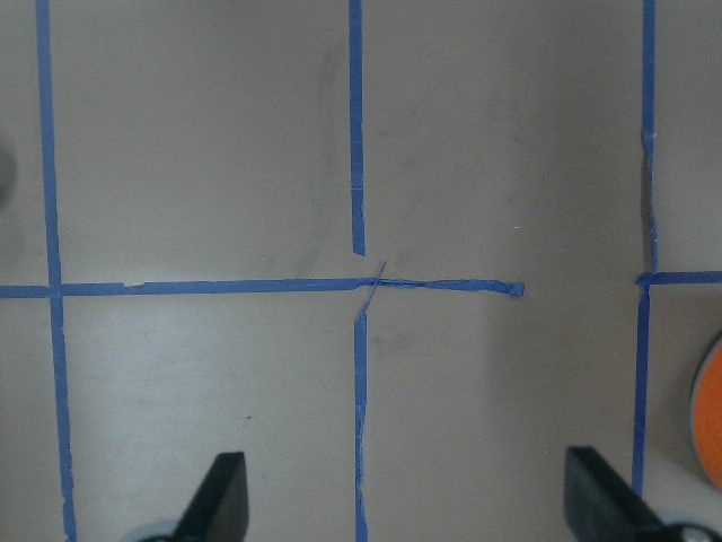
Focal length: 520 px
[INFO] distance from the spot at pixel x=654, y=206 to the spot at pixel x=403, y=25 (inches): 10.0
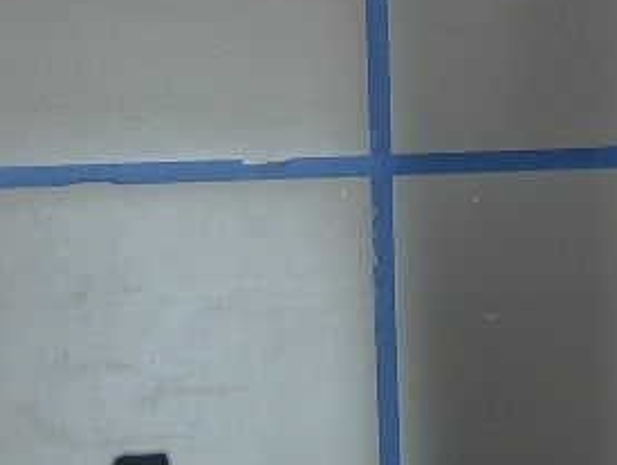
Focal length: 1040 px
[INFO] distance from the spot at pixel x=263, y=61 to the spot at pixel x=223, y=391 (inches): 6.2
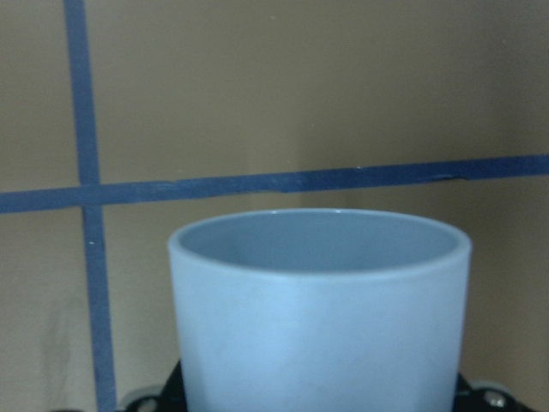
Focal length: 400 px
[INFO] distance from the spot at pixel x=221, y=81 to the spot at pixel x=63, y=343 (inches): 5.9
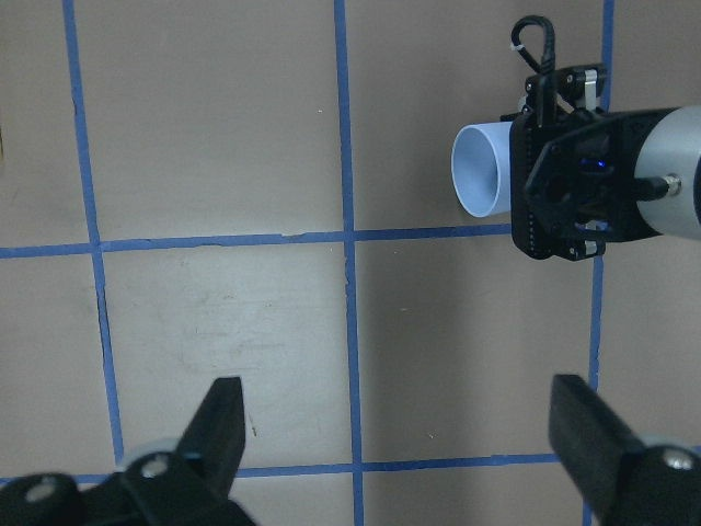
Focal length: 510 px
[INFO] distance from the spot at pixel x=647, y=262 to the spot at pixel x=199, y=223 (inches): 17.2
